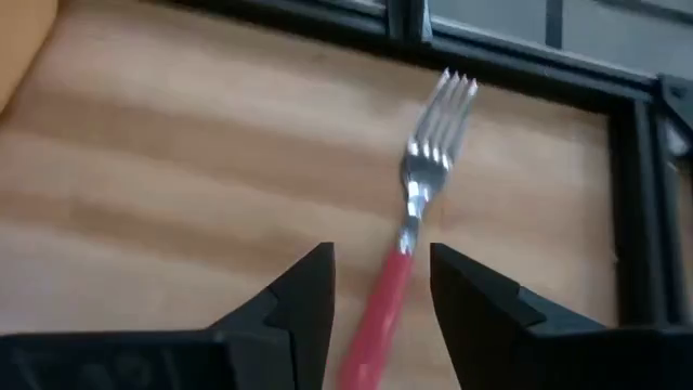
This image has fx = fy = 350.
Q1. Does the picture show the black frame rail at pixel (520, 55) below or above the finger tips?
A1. Above.

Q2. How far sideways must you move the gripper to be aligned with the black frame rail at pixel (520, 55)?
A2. 9.0 centimetres right.

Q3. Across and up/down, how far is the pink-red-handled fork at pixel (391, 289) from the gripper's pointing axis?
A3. 0.8 centimetres right; 4.7 centimetres down.

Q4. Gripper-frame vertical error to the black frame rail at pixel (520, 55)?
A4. 6.1 centimetres up.

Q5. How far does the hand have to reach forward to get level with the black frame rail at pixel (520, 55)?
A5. 13.0 centimetres.

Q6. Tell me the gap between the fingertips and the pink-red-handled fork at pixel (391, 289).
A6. 6.8 centimetres.

